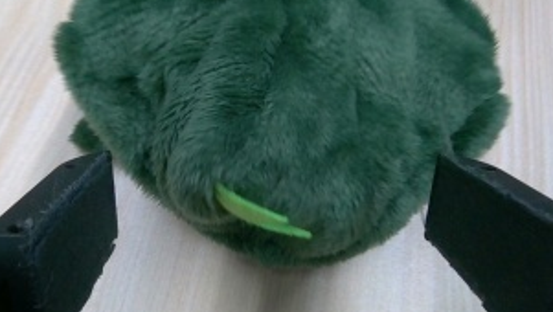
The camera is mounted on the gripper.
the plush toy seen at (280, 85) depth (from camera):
103 millimeters
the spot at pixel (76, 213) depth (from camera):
74 millimeters
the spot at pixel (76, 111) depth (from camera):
180 millimeters
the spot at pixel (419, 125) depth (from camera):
115 millimeters
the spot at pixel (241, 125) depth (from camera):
100 millimeters
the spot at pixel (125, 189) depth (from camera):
167 millimeters
